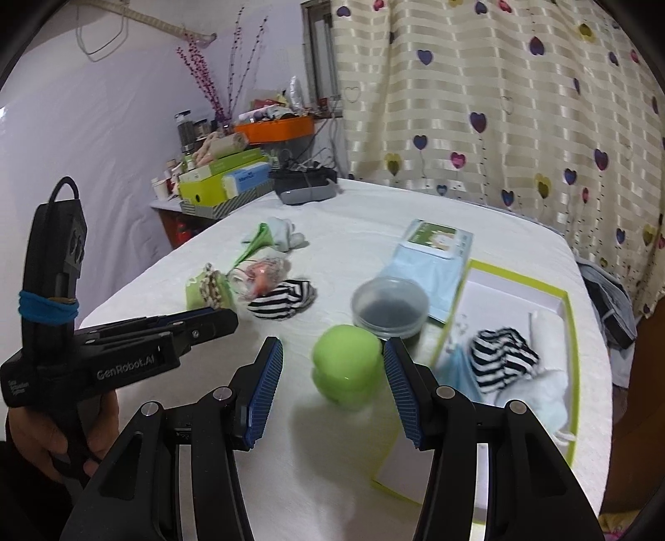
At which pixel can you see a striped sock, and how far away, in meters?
[500, 359], 0.170 meters

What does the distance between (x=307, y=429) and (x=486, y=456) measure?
0.498 ft

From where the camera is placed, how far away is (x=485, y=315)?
0.854ft

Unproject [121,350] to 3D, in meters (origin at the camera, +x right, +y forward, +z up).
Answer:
(-0.094, 0.083, -0.032)

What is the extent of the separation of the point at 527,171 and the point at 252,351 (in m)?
0.788

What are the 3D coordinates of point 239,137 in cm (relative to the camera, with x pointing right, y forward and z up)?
(-30.4, 71.7, 46.9)

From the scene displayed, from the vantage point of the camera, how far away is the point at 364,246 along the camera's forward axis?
0.407 m

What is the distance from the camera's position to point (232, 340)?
27.3cm

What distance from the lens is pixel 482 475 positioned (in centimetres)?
12.7

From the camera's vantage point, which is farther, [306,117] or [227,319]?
[306,117]

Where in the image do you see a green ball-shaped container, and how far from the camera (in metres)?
(347, 370), 0.170 metres

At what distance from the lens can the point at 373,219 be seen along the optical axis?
48.2 centimetres

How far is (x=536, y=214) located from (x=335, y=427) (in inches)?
31.16

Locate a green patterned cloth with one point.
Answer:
(208,287)

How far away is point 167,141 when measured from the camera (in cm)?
91.0

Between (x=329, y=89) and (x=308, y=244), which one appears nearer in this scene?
(x=308, y=244)

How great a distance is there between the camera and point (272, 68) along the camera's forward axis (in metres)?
0.777

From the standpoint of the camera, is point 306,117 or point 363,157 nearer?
point 363,157

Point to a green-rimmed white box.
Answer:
[567, 316]

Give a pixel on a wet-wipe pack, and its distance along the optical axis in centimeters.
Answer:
(436,254), 25.3 centimeters

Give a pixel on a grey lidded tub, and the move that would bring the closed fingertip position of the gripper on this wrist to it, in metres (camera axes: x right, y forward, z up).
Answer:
(390, 306), offset (0.050, 0.086, 0.013)

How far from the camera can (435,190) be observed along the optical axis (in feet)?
2.298

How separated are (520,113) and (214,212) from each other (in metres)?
0.862
